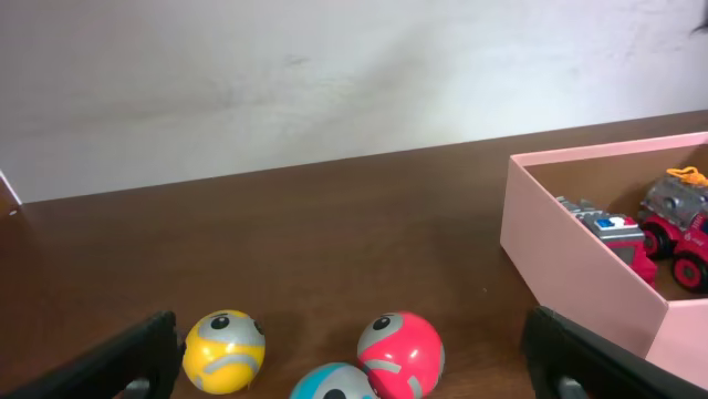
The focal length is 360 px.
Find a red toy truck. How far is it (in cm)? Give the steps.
Location: (675, 214)
Edges: (673, 170), (673, 275)
Size in the image = 275 − 170 = 105 px
Actual size ≈ 9.4 cm
Depth = focal length × actual size / size in the image = 360 × 9.4 / 105 = 32.2 cm
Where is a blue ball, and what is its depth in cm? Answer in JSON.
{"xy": [335, 381], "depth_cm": 20.3}
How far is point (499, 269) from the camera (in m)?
0.35
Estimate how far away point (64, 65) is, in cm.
52.6
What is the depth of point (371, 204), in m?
0.48
